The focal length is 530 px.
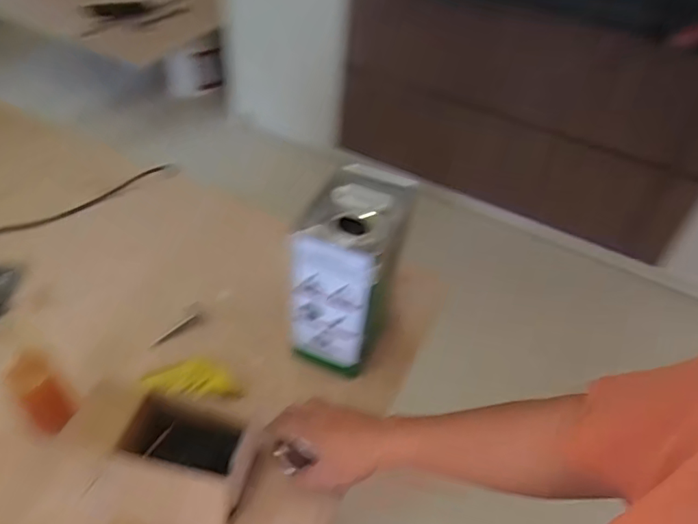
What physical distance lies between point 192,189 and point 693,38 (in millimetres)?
1441

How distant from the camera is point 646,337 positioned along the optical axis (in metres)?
1.688

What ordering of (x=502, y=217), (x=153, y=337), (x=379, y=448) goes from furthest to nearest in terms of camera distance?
(x=502, y=217) > (x=153, y=337) > (x=379, y=448)

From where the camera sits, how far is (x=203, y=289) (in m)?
0.760

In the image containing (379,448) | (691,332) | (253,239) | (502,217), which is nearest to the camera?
(379,448)

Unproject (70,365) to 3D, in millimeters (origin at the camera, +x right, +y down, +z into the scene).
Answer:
(-351, 130, 662)

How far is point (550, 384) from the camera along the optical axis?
1.693m

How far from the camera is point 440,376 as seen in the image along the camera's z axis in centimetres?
171.2

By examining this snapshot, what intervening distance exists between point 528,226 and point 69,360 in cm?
184.1

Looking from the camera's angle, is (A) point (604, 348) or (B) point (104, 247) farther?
(A) point (604, 348)

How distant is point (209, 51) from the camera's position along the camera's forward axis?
2.697 metres

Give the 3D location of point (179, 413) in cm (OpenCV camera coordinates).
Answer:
(-19.1, 17.2, 59.4)

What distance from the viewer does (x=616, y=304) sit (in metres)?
1.735

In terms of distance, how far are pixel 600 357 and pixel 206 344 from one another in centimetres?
137.8

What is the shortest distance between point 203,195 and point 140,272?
0.157 m

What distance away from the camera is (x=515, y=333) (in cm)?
170.1

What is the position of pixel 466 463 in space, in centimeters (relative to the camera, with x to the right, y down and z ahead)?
(10.9, 18.8, 49.1)

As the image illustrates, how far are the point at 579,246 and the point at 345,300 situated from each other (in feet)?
5.931

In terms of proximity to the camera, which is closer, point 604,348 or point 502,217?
point 604,348

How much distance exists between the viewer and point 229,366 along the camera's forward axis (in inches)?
28.08

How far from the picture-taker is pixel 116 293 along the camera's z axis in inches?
28.83

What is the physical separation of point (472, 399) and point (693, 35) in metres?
1.249

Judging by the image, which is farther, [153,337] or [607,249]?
[607,249]
